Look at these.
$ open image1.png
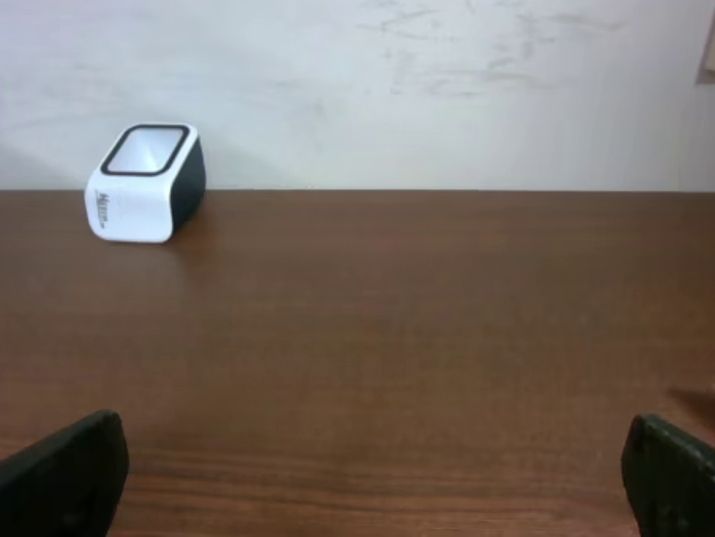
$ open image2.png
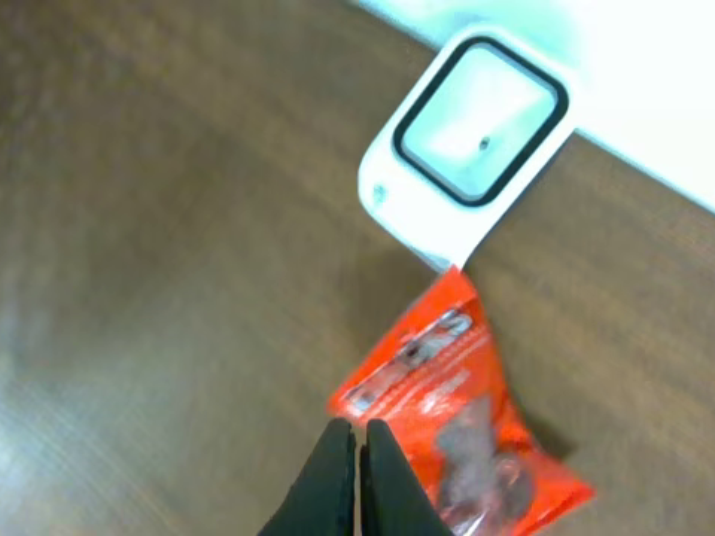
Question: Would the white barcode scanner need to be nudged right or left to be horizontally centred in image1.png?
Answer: right

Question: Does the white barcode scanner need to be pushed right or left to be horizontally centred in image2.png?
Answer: left

